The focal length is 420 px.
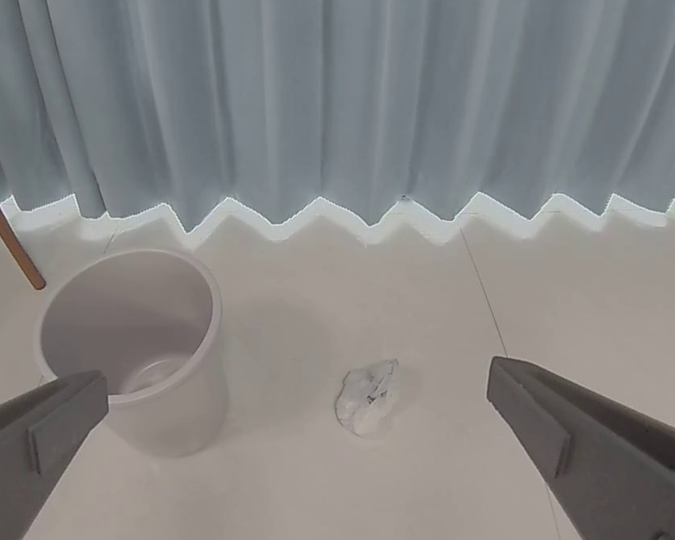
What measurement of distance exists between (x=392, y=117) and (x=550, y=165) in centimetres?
36.9

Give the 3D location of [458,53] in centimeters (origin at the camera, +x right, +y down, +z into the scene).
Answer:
(22.4, -37.5, 66.3)

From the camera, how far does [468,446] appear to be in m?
0.610

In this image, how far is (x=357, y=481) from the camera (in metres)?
0.573

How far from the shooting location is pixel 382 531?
0.528 m

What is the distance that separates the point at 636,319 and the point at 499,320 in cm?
30.2

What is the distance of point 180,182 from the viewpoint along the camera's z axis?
2.553 ft

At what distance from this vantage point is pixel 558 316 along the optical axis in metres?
0.775

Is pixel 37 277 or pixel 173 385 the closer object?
pixel 173 385

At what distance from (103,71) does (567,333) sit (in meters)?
1.007

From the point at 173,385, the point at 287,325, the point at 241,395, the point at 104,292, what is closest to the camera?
the point at 173,385

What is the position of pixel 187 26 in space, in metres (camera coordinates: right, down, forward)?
(-0.268, -0.428, 0.629)

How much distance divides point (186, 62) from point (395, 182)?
496mm

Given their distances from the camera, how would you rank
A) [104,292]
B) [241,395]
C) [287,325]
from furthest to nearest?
[287,325]
[241,395]
[104,292]

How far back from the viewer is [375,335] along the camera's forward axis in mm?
748

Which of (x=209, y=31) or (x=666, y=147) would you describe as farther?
(x=666, y=147)

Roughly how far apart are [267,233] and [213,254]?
0.128m

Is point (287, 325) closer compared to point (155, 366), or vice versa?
point (155, 366)

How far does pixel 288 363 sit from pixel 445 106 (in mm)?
550

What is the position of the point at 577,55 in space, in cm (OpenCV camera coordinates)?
(45.5, -37.2, 64.5)

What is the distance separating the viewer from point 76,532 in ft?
1.570

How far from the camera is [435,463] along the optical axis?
1.947ft

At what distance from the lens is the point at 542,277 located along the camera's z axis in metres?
0.844
